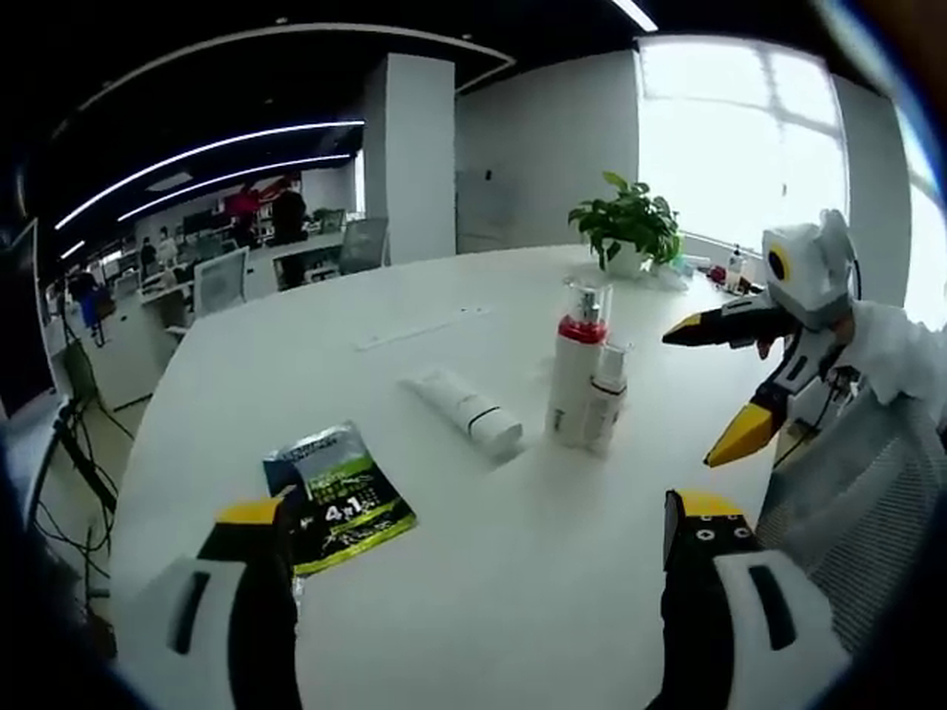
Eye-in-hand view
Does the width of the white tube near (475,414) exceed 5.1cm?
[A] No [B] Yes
A
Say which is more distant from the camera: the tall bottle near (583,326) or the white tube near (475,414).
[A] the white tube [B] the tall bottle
A
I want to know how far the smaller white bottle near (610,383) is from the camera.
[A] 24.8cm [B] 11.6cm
A
